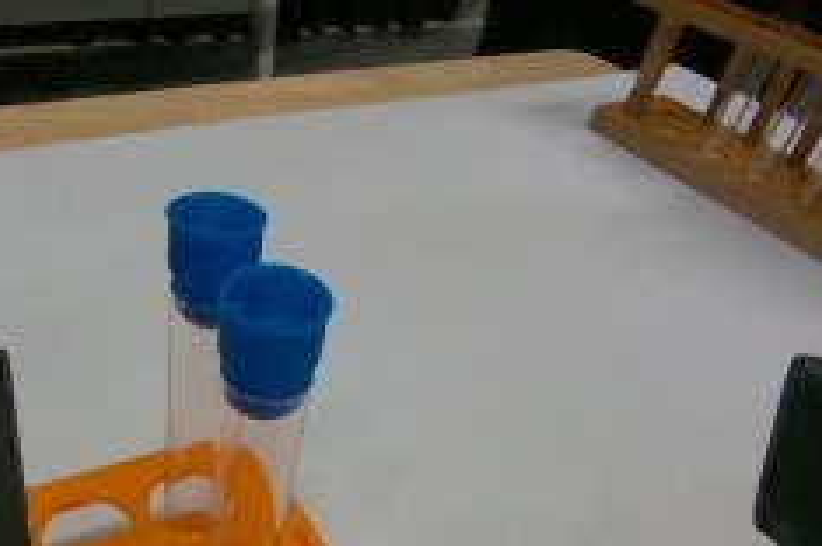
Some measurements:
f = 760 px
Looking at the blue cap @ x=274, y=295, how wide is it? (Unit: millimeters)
14 mm
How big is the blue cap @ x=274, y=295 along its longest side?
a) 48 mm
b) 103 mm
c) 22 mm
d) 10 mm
c
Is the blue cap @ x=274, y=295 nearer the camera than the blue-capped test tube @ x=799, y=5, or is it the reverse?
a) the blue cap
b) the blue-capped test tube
a
